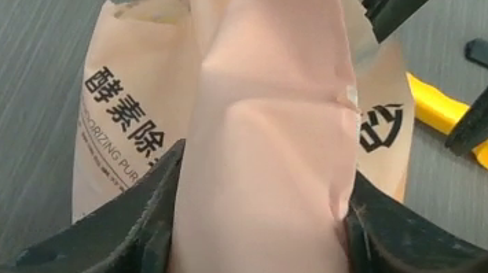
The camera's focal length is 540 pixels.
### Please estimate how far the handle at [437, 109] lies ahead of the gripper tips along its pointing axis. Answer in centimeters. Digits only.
18

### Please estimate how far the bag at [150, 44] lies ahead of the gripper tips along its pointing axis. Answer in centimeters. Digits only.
5

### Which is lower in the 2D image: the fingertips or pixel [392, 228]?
pixel [392, 228]

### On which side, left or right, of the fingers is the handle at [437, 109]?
right

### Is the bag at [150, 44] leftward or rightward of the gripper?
left

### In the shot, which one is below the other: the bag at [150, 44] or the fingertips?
the fingertips

